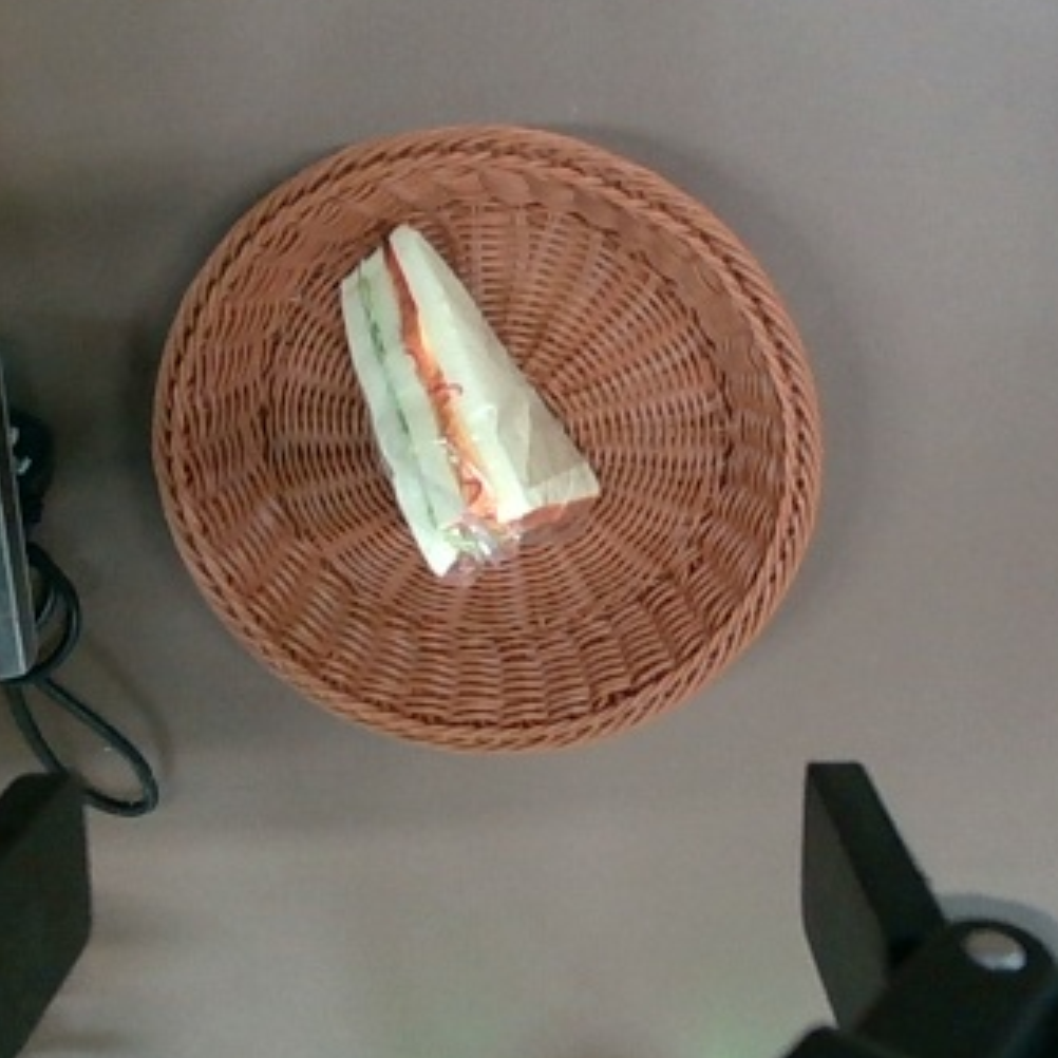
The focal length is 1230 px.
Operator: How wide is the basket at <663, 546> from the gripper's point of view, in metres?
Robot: Around 0.291 m across.
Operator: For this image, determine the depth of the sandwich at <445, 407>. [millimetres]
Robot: The sandwich at <445, 407> sits about 488 mm away.
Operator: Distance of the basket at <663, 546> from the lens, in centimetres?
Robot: Roughly 59.6 cm.
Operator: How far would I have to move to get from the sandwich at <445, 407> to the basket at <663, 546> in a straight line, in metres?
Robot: Roughly 0.158 m in a straight line.
